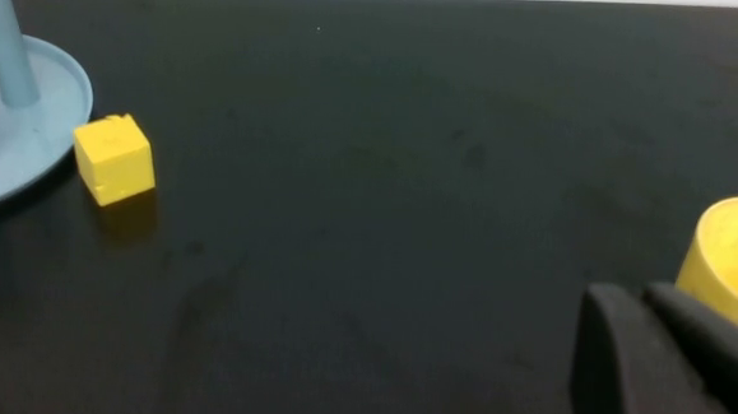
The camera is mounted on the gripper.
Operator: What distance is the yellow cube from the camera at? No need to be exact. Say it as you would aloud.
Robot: three hundred sixty-nine millimetres
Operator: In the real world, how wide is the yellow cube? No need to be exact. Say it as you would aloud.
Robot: thirty-nine millimetres
